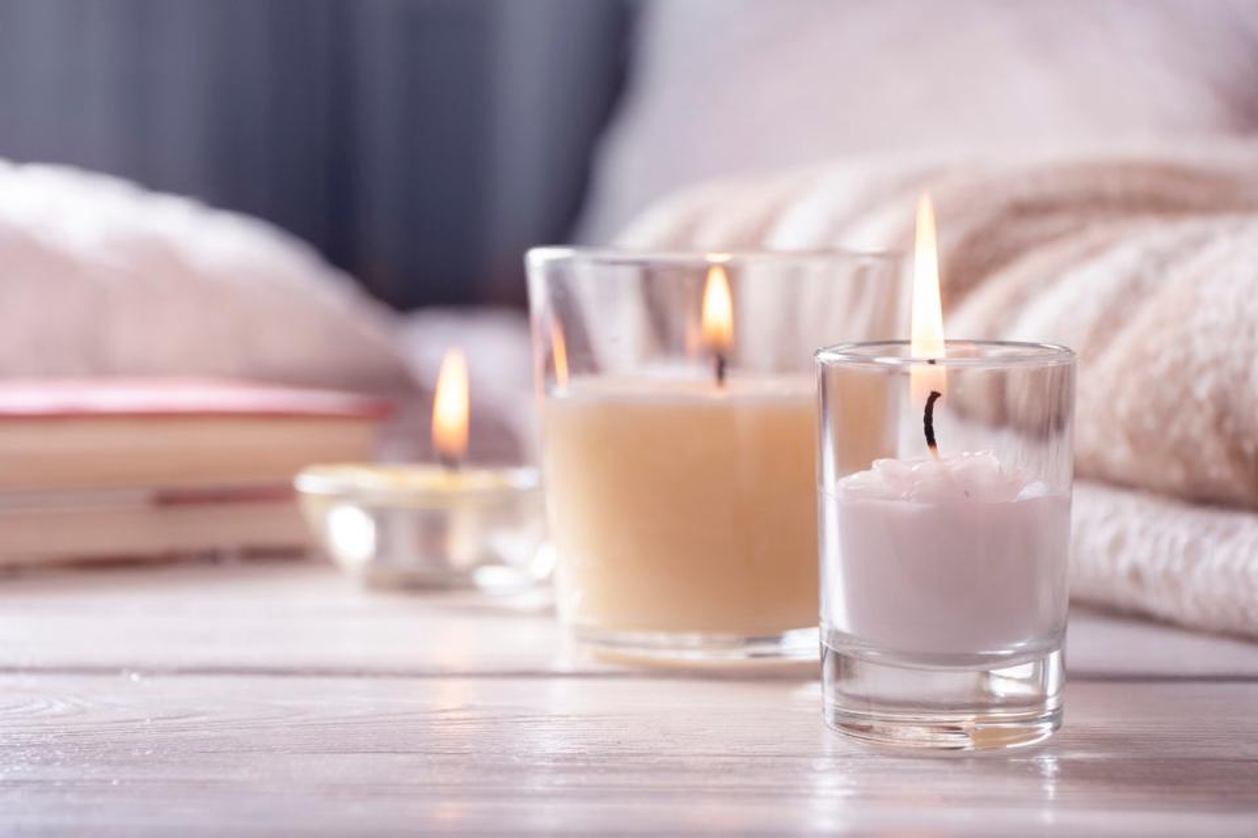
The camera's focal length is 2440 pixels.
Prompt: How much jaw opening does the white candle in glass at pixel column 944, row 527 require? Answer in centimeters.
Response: Best guess: 4cm.

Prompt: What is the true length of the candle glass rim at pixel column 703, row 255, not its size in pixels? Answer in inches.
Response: 3in, roughly.

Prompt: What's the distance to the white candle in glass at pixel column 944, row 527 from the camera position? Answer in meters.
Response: I'd estimate 0.47m.

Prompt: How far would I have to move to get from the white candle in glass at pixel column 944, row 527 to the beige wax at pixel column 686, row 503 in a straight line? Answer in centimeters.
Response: Around 9cm, point to point.

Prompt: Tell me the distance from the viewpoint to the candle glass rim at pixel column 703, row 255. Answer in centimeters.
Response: I'd say 56cm.

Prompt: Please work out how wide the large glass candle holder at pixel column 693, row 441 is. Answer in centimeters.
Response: About 9cm across.

